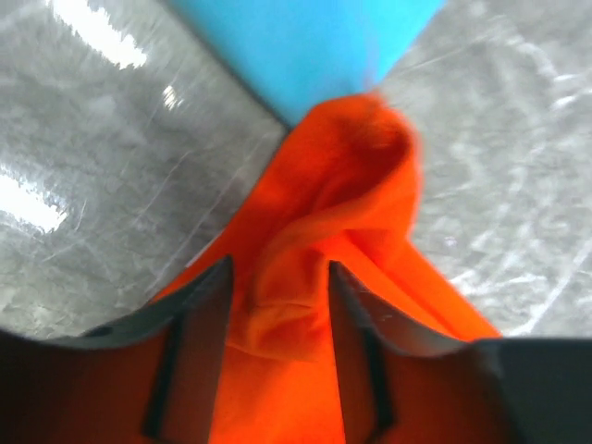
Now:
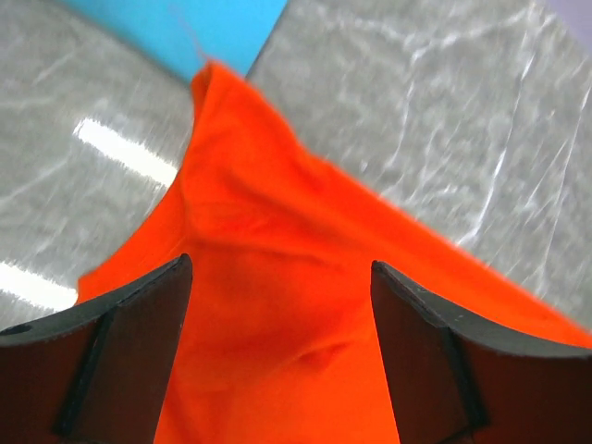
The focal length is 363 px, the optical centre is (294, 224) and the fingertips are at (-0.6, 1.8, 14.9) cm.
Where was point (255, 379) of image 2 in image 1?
out of view
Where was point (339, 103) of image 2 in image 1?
[452, 158]
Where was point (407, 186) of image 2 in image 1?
[487, 271]
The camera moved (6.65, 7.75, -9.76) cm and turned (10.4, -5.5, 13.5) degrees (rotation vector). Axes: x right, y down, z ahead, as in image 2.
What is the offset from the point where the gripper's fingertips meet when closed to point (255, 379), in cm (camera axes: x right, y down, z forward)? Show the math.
Same point in image 1: out of view, so can't triangulate
Depth ~ 28.3 cm
Right of the camera = (x - centre x) * depth / focal length = (255 - 294) * 28.3 / 363 = -3.0 cm
Down from the camera = (y - centre y) * depth / focal length = (379 - 224) * 28.3 / 363 = 12.1 cm
Offset = (right, down, depth) - fingertips = (-3.0, 12.1, 28.3) - (-0.6, 1.8, 14.9) = (-2.4, 10.3, 13.4) cm
Would the fingertips close on that exact spot? no
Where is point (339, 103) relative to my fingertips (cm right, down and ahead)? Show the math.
Same point in image 1: (452, 158)
Lens distortion: small
Corrected for the turn = (452, 158) rotated by (-10.4, 5.5, -13.5) degrees = (478, 183)
Shift in x = 478 - 339 = 139 px
Pixels from centre = 478 - 294 = 184 px
Depth = (focal length * move right - pixels from centre * move ahead) / shift = (363 * 6.65 - 184 * (-9.76)) / 139 = (2413.95 - (-1795.84)) / 139 = 4209.79 / 139 = 30.3 cm
Right of the camera = (x - centre x) * depth / focal length = (339 - 294) * 30.3 / 363 = 3.8 cm
Down from the camera = (y - centre y) * depth / focal length = (103 - 224) * 30.3 / 363 = -10.1 cm
Offset = (right, down, depth) - fingertips = (3.8, -10.1, 30.3) - (-0.6, 1.8, 14.9) = (4.4, -11.9, 15.4) cm
Would the fingertips close on that exact spot? no
